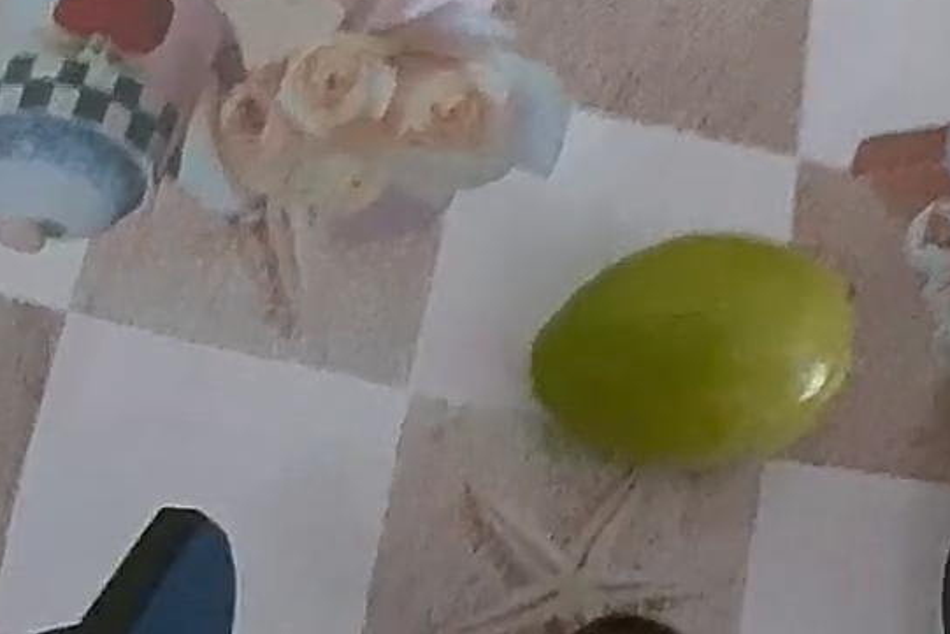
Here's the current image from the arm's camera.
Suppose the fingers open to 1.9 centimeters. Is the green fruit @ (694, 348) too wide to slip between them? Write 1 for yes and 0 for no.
1
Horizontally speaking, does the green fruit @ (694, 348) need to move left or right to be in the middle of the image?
left
